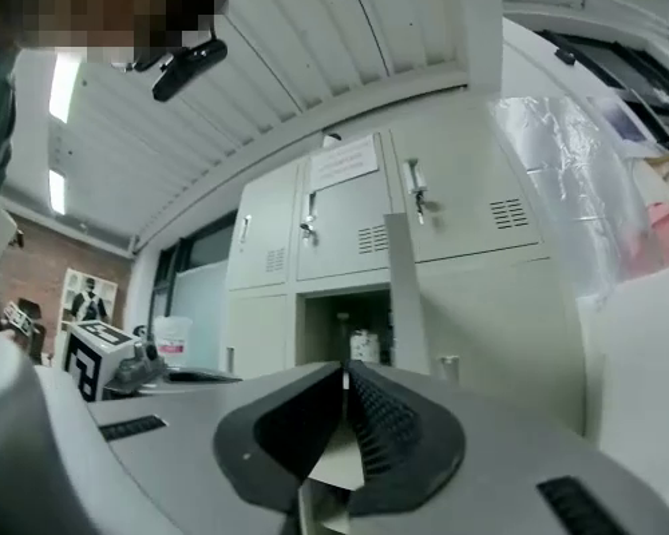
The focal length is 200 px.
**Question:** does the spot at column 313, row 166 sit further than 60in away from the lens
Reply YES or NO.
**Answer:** NO

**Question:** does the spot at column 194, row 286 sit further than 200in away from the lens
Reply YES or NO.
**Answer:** NO

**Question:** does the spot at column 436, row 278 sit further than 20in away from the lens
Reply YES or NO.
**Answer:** NO

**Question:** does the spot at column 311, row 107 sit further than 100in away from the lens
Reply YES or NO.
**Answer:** NO

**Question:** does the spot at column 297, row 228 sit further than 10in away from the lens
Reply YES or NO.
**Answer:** YES

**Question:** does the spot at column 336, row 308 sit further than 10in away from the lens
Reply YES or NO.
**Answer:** YES

